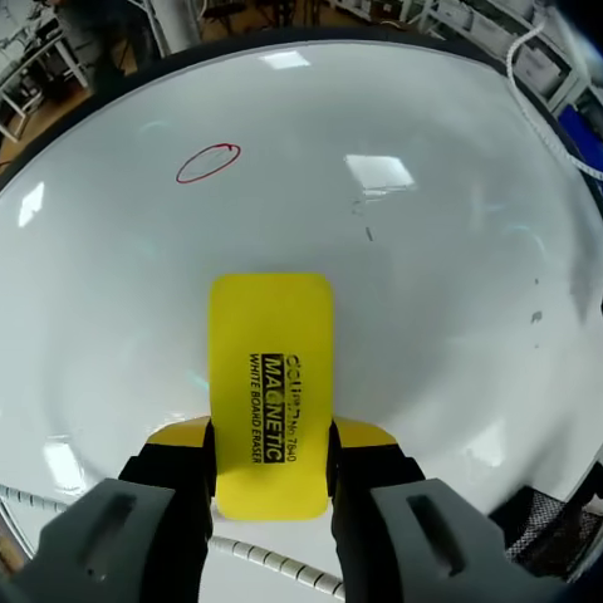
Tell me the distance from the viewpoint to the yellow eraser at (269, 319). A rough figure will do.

10 cm.

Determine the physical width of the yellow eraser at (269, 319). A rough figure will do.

4 cm.

